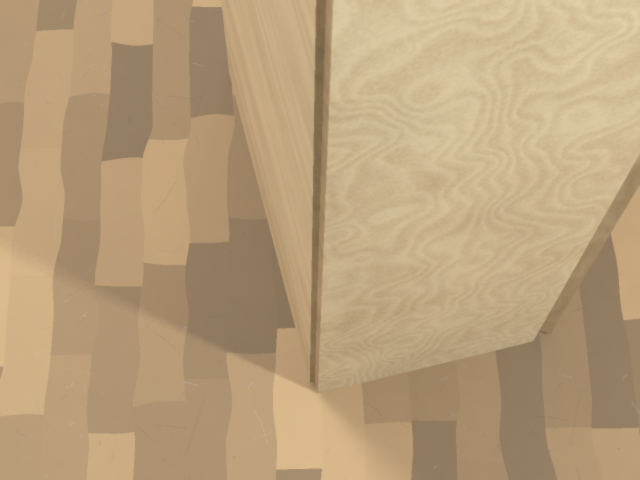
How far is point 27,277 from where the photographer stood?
797 millimetres

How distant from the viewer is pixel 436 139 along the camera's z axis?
46.8cm

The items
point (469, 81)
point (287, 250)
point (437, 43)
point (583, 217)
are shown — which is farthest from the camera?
point (287, 250)

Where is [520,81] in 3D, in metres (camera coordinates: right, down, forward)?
(0.079, -0.062, 0.441)

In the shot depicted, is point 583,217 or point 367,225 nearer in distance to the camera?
point 367,225

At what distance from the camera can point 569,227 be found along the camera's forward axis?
60.0 centimetres

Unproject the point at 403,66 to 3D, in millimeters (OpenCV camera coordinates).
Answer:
(30, -63, 408)

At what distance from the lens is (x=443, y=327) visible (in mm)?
702

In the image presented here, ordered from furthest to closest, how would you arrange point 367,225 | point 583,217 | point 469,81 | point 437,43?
1. point 583,217
2. point 367,225
3. point 469,81
4. point 437,43

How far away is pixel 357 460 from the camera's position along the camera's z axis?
2.450 ft

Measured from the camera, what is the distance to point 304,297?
66.2cm

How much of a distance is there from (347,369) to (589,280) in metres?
0.20

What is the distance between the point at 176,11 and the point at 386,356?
344 mm

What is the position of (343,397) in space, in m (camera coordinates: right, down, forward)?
(0.016, 0.107, 0.764)

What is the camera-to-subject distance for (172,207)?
82.2 centimetres

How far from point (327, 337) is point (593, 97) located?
0.25 metres

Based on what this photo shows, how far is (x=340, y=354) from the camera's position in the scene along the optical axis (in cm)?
69.9

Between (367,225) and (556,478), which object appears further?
(556,478)

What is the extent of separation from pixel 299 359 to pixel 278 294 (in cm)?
5.0

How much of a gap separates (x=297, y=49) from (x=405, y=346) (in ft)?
1.03

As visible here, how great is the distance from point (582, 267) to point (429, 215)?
177 mm

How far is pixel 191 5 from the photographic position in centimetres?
89.5

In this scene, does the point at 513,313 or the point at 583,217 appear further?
the point at 513,313
